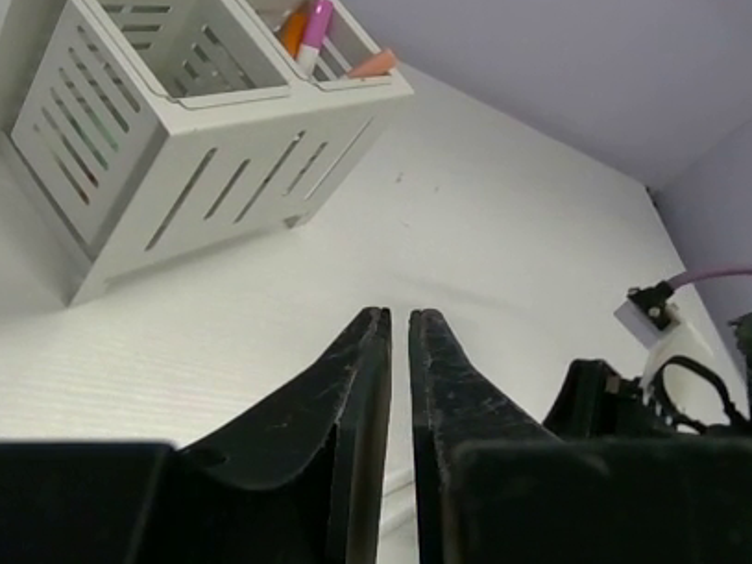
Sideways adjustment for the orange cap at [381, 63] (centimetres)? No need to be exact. 2 centimetres to the left to line up with the orange cap at [381, 63].
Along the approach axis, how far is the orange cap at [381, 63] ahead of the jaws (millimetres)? Close to 269 millimetres.
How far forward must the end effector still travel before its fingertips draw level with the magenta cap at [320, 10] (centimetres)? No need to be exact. 30 centimetres from the fingertips.
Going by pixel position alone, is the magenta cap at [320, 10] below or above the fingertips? The magenta cap at [320, 10] appears above the fingertips in the image.
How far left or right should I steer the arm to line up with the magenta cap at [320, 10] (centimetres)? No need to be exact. For the magenta cap at [320, 10]: 6 centimetres to the left.
